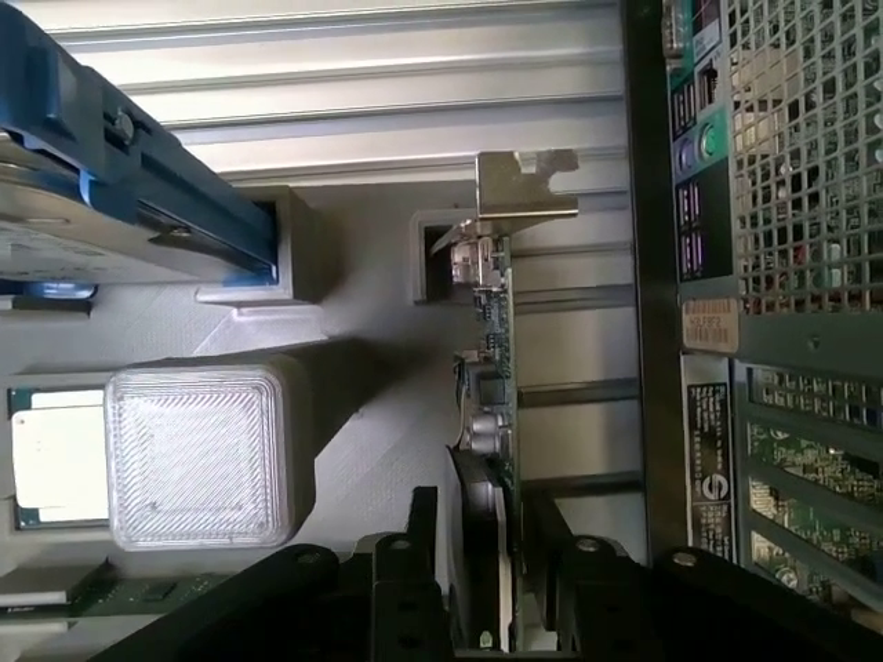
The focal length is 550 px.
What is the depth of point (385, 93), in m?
0.22
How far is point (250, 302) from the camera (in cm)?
19.5
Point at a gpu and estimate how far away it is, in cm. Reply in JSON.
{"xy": [491, 399], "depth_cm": 14.8}
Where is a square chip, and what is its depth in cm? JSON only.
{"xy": [53, 454], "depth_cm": 20.5}
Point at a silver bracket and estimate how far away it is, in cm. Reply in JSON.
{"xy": [527, 186], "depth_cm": 10.0}
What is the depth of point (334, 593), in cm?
9.3
